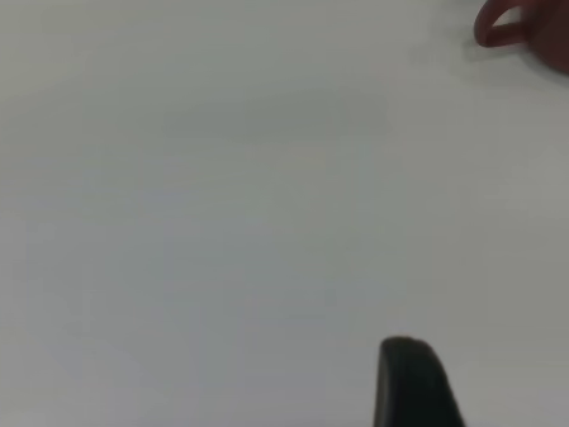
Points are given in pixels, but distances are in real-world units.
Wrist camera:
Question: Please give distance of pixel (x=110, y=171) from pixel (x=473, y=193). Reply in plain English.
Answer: Best guess: 0.255 m.

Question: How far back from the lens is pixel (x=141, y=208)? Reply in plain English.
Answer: Close to 0.549 m.

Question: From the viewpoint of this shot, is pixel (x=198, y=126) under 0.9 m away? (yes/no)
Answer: Yes.

